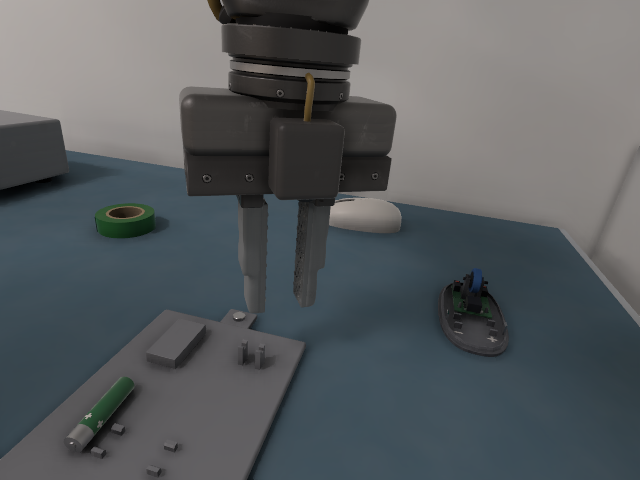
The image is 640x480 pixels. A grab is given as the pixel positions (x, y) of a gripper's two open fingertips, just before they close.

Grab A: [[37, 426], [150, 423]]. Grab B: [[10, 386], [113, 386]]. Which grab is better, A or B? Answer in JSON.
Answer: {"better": "A", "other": "finger_hits_object"}

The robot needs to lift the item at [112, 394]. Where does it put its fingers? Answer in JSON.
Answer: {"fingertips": [[64, 417], [137, 418]]}

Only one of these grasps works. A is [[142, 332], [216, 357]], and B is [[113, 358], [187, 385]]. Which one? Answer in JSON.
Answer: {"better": "A", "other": "slips"}

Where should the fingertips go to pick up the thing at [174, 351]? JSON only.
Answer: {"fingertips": [[149, 337], [207, 352]]}

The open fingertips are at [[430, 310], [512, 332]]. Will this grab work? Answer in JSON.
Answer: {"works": false, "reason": "misses"}

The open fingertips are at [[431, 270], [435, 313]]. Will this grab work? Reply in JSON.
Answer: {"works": false, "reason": "misses"}

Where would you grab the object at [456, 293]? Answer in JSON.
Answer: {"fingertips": [[444, 285], [496, 297]]}

